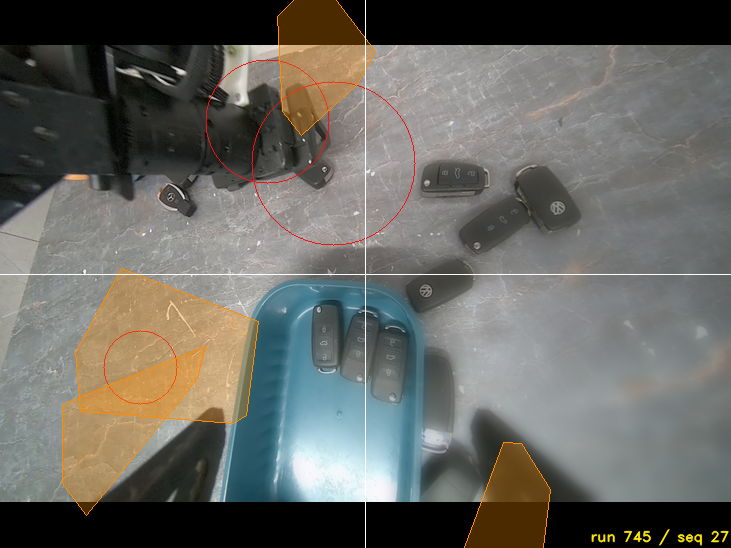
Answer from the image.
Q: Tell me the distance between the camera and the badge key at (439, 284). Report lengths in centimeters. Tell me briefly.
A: It's 26.0 cm away.
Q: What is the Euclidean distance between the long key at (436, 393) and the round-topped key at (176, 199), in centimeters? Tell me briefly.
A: Around 42.3 cm, point to point.
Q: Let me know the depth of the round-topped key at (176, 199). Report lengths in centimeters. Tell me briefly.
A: Approximately 38.1 cm.
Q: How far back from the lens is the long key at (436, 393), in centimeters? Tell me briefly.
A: 24.0 cm from the camera.
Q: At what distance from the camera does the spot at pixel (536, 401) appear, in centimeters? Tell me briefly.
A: Estimated at 23.2 cm.
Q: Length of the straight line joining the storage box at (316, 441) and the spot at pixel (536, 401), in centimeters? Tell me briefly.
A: Best guess: 21.7 cm.
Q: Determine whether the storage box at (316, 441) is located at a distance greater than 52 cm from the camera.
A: no
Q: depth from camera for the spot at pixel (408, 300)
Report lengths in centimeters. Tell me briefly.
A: Looks like 28.0 cm.
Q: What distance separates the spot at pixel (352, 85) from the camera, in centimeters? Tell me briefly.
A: About 35.5 cm.
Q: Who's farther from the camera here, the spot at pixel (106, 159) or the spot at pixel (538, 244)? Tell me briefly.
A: The farther one is the spot at pixel (538, 244).
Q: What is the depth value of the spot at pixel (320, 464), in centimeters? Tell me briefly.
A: 26.6 cm, roughly.
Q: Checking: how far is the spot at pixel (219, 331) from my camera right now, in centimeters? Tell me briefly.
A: Somewhere near 33.5 cm.
